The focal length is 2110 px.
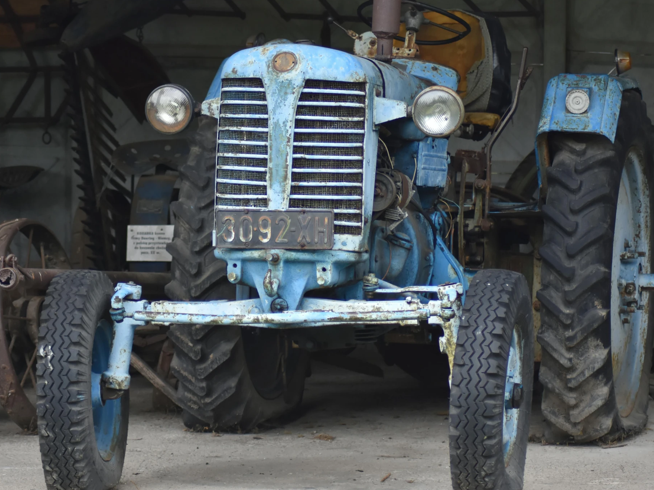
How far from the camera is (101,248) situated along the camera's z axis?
1504 cm

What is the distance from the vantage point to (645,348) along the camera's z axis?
11.3m

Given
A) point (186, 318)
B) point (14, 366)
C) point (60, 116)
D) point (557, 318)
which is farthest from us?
point (60, 116)

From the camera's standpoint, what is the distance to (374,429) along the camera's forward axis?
10941 millimetres

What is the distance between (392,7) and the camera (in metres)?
9.33

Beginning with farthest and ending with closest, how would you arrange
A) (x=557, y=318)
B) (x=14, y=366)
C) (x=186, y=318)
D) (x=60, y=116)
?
(x=60, y=116)
(x=14, y=366)
(x=557, y=318)
(x=186, y=318)

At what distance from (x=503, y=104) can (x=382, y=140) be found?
324cm

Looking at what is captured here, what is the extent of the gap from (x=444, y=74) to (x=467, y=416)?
11.4 feet

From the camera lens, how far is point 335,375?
15037 millimetres

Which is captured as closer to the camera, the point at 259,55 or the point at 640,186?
the point at 259,55

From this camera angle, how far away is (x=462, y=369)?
7.01 m

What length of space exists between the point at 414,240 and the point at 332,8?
7631 mm

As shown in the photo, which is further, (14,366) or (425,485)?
(14,366)

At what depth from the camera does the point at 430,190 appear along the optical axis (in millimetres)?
9507

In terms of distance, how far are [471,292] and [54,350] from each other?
4.80 feet

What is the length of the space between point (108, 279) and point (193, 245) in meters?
1.64

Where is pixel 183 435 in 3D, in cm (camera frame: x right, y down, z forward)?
(-70, 93, 1034)

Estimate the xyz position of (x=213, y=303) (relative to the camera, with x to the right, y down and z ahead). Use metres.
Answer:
(-0.41, 0.21, 7.75)

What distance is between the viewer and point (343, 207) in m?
7.73

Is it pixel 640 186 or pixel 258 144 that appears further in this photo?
pixel 640 186

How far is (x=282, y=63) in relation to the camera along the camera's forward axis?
25.7 feet

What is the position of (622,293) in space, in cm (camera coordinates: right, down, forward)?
(149, 24, 1061)

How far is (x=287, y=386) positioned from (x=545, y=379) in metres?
2.05
